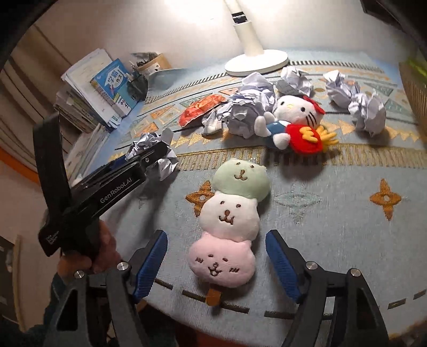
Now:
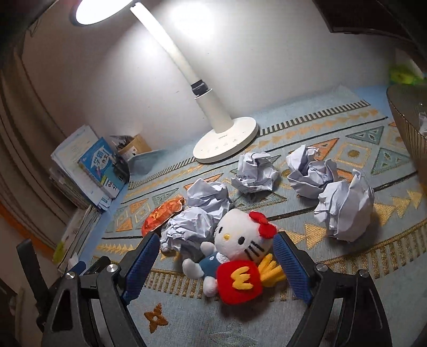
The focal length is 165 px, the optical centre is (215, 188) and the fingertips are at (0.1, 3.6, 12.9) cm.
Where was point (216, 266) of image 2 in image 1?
[282, 127]
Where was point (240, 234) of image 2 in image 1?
[301, 105]
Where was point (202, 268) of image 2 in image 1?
[268, 129]
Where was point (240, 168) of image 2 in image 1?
[284, 76]
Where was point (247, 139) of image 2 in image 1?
[280, 64]
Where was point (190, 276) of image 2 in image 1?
[262, 133]
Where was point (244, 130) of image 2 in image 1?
[276, 58]
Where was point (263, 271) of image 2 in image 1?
[320, 134]
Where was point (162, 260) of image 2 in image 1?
[206, 144]
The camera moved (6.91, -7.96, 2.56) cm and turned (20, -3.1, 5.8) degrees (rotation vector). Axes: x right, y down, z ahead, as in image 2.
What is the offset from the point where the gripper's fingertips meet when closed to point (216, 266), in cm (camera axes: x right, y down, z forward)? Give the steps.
In image 1: (282, 127)
Lens distortion: too large to triangulate
Estimated depth ≈ 12.8 cm
Right of the camera ≈ 0.1 cm
Down from the camera ≈ 6.5 cm
Offset = (right, down, depth) − fingertips = (0.1, 6.5, 12.8) − (0.1, 3.6, 12.9) = (0.0, 2.9, -0.1) cm
Between the fingers? no
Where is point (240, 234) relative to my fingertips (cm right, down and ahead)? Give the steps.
In image 1: (301, 105)
Lens distortion: too large to triangulate
Estimated depth ≈ 12.8 cm
Right of the camera = (x − centre x) × depth / focal length = (240 − 215) × 12.8 / 165 = 1.9 cm
Down from the camera = (y − centre y) × depth / focal length = (234 − 188) × 12.8 / 165 = 3.6 cm
Offset = (right, down, depth) − fingertips = (1.9, 3.6, 12.8) − (0.1, 3.6, 12.9) = (1.8, 0.0, -0.1) cm
Between the fingers? yes
